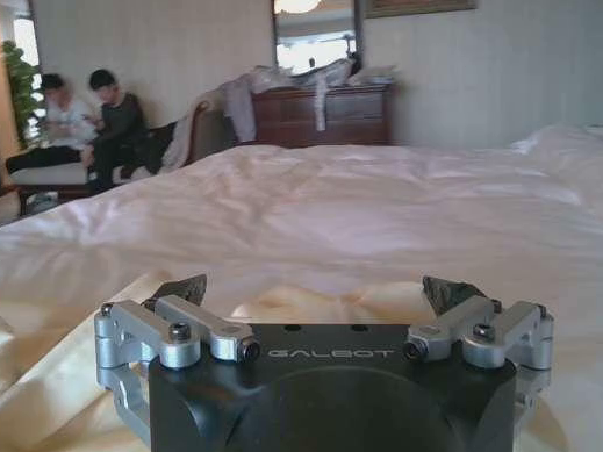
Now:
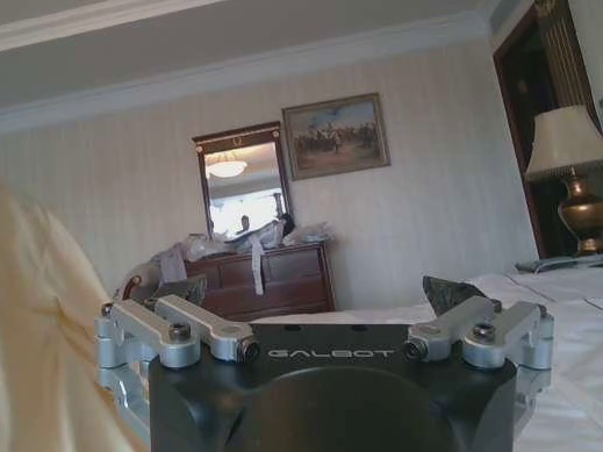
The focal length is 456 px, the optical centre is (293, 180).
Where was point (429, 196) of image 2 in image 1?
[512, 47]
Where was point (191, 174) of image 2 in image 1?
[260, 4]
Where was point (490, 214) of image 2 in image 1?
[579, 72]
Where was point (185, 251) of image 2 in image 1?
[251, 82]
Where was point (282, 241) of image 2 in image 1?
[348, 80]
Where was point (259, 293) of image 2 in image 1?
[320, 130]
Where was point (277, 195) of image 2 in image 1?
[348, 38]
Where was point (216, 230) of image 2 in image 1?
[282, 65]
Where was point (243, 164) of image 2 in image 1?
[316, 0]
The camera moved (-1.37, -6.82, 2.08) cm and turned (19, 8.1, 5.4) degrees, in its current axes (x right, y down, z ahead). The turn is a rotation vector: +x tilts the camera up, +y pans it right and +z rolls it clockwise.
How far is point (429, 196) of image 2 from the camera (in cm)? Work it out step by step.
In image 1: (512, 47)
Lens distortion: small
Without the rotation = (512, 47) rotated by (-19, -8.1, -5.4) degrees = (424, 189)
Parallax in y = 189 - 196 = -7 px, too small to triangulate
Depth ≈ 362.9 cm
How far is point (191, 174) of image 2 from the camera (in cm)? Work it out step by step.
In image 1: (260, 4)
Lens distortion: small
Without the rotation = (260, 4) rotated by (-19, -8.1, -5.4) degrees = (189, 168)
Parallax in y = 168 - 174 = -6 px, too small to triangulate
Depth ≈ 388.8 cm
